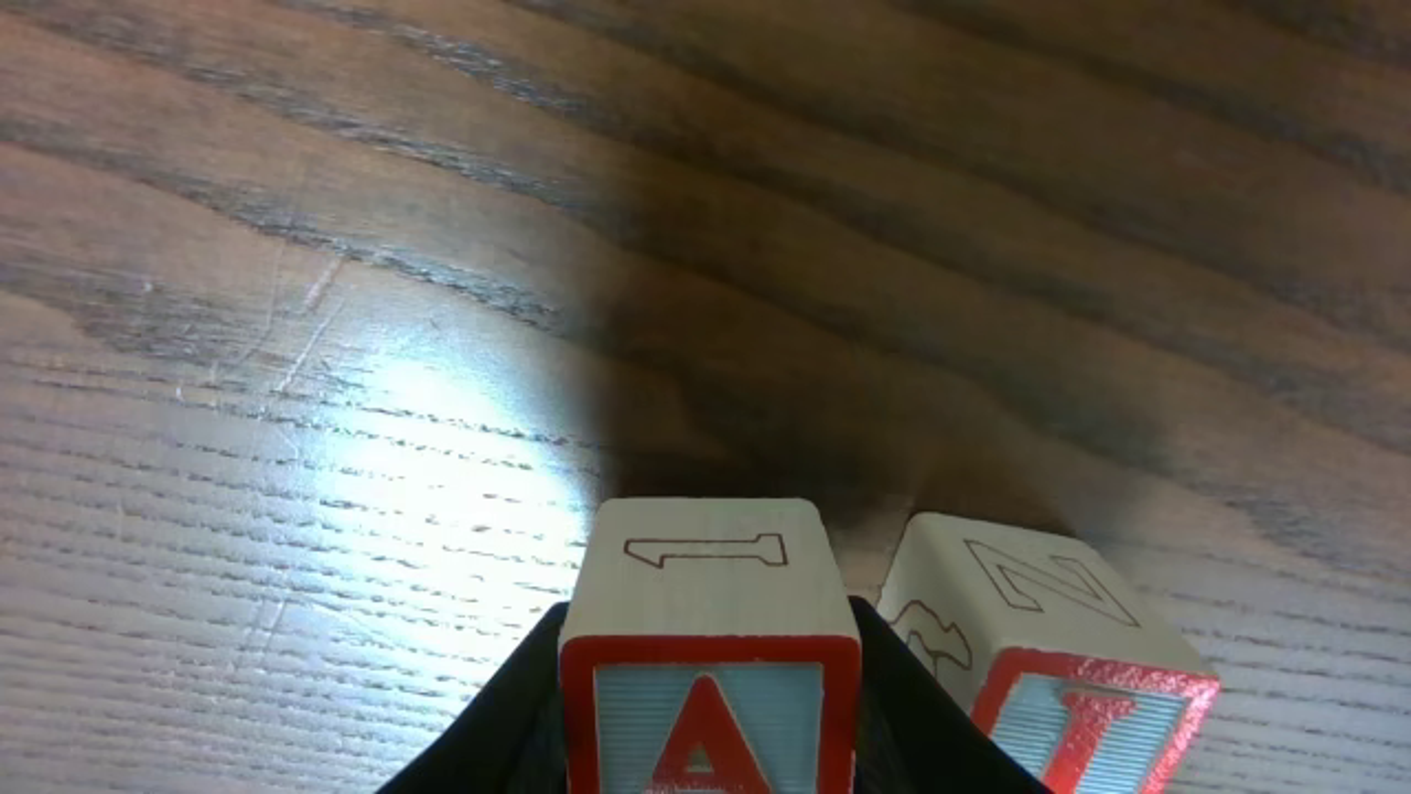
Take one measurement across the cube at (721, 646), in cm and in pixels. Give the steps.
Actual size ≈ 3.1 cm
Endpoints: (561, 646), (858, 646)
Apparent size = 858 - 561 = 297 px
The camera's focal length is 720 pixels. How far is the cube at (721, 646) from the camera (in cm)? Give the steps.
Distance from the camera = focal length * actual size / apparent size = 720 * 3.1 / 297 = 7.5 cm
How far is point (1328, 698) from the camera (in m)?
0.13
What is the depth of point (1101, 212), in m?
0.10
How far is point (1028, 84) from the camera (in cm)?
9.0
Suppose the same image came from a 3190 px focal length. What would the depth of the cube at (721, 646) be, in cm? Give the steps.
Distance from the camera = focal length * actual size / apparent size = 3190 * 3.1 / 297 = 33.3 cm
